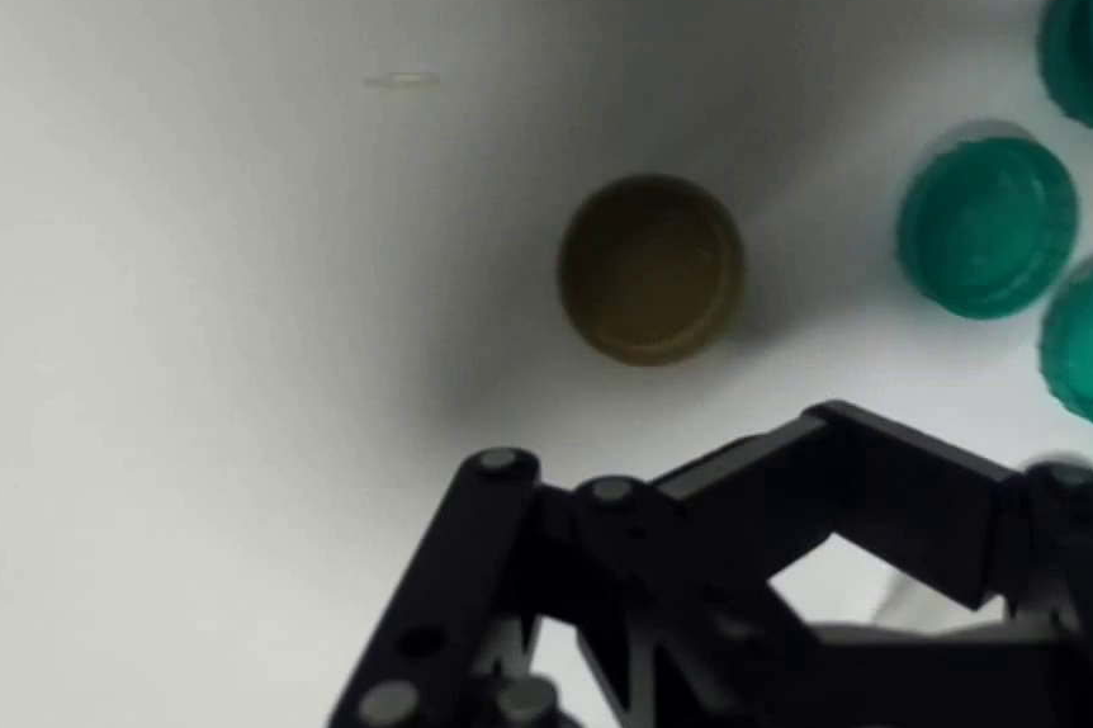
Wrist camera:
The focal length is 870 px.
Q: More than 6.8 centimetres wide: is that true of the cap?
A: No.
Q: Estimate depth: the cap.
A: 18.7 centimetres.
